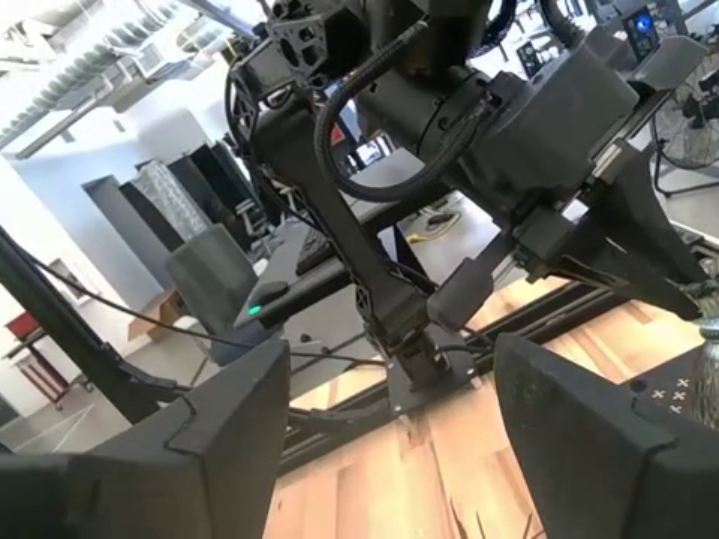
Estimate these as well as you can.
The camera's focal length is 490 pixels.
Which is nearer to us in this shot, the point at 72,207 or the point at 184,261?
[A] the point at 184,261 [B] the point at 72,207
A
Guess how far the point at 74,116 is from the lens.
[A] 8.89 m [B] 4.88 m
B
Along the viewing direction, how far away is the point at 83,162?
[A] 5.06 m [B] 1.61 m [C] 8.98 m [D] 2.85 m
A
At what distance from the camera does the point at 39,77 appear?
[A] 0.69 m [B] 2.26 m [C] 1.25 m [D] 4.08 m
D
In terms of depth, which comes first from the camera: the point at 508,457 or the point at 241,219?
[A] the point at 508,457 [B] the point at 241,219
A
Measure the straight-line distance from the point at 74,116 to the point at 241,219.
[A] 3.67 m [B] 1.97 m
B
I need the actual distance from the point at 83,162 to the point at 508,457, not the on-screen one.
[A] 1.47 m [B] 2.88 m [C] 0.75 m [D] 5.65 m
D
